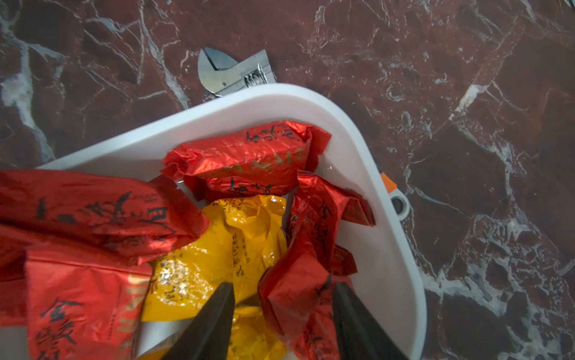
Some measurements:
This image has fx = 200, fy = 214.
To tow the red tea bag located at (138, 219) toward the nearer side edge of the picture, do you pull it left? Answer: yes
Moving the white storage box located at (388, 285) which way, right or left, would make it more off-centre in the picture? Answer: right
